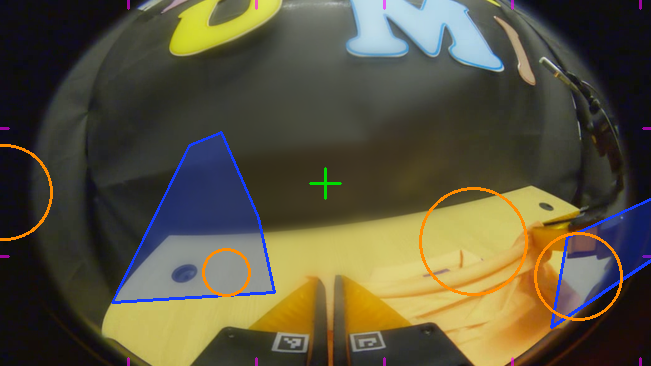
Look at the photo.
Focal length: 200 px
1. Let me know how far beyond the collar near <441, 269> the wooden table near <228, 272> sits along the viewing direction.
About 44 mm.
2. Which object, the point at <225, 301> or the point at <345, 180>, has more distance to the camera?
The point at <345, 180>.
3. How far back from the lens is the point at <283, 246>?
About 334 mm.
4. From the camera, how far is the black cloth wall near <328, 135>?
About 346 mm.
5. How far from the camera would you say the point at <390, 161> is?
About 365 mm.
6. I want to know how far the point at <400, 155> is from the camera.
About 362 mm.
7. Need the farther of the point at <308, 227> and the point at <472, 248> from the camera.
The point at <308, 227>.
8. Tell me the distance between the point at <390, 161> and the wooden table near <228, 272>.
About 363 mm.
